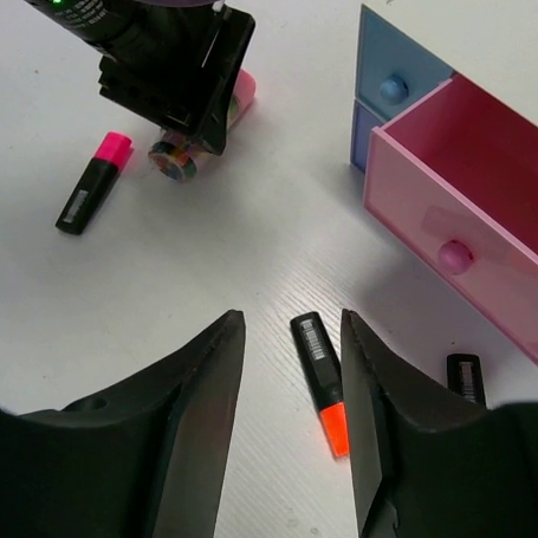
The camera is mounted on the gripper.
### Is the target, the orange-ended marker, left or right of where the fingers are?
Right.

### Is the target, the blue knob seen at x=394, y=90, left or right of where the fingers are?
Right.

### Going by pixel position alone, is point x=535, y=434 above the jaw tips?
No.

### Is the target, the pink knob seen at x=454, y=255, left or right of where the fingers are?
Right.

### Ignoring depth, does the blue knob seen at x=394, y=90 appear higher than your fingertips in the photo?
Yes.

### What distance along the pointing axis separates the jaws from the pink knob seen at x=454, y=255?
About 8.3 centimetres.

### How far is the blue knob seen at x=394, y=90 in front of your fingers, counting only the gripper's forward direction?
About 20.5 centimetres.

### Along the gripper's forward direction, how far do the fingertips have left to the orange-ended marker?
About 8.0 centimetres.

